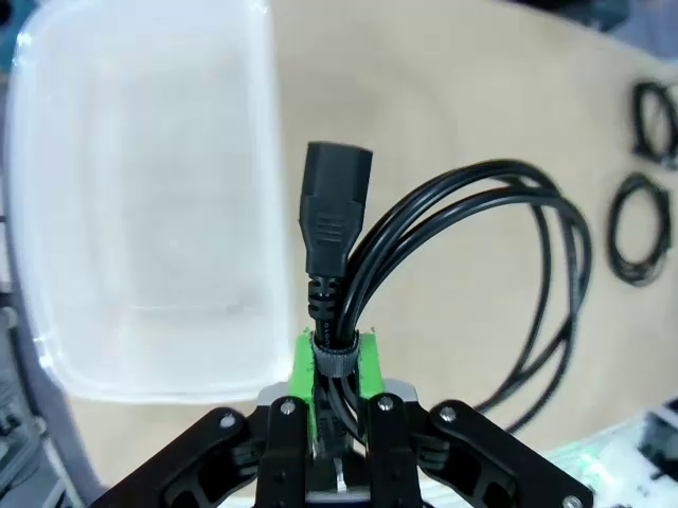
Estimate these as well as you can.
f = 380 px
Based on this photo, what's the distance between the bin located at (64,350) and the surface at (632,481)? 100.1 cm
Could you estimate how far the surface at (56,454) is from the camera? 122.5 cm
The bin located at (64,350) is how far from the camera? 25.2 cm
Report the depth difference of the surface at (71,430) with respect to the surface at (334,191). 110.5 cm
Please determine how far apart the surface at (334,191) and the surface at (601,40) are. 52.0 cm
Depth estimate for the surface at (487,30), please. 35.5 cm
